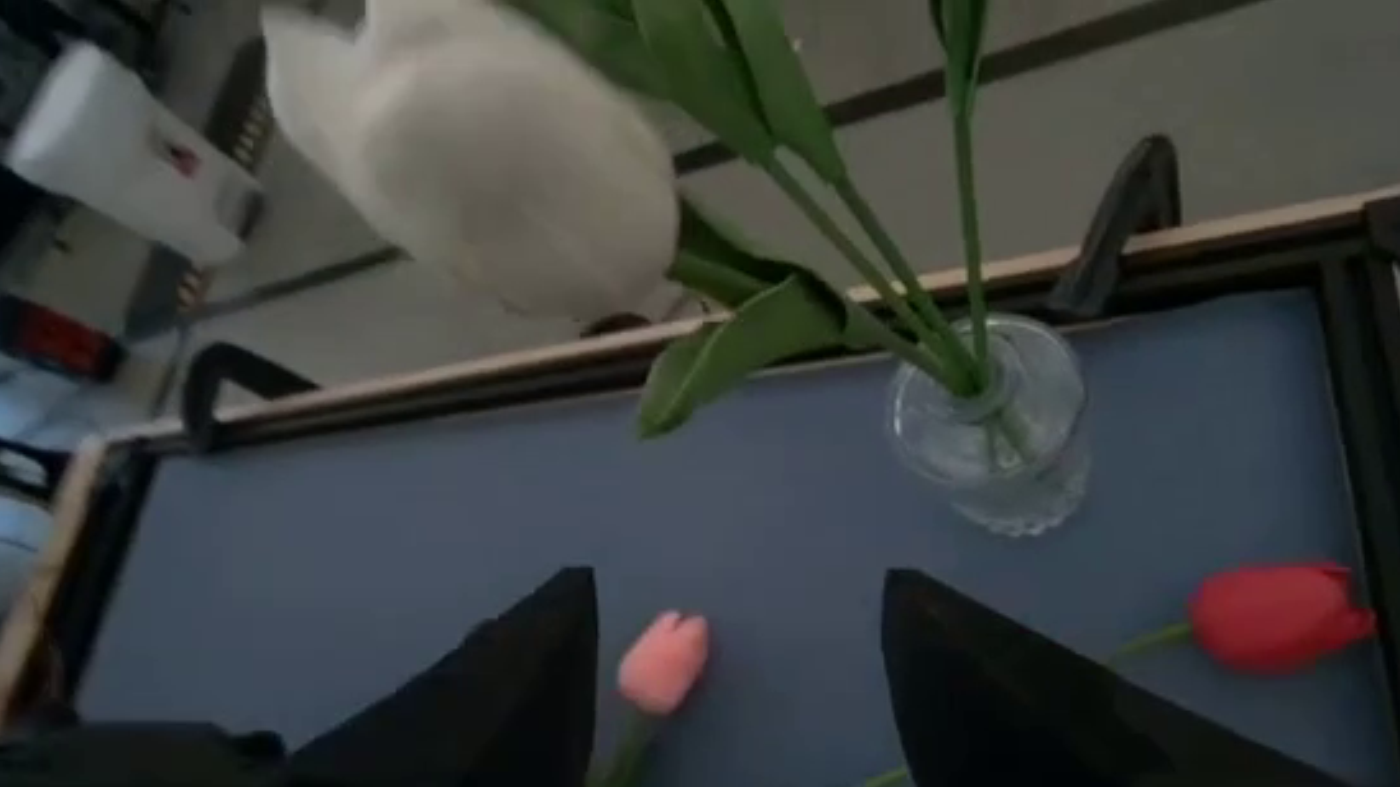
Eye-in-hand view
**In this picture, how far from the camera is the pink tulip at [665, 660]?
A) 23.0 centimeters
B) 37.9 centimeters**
B

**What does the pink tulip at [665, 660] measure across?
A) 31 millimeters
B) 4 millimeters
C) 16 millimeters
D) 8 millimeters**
A

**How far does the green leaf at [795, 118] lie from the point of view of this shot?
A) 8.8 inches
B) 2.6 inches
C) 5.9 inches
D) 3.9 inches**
A

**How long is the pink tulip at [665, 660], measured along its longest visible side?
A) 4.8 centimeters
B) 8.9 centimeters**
A

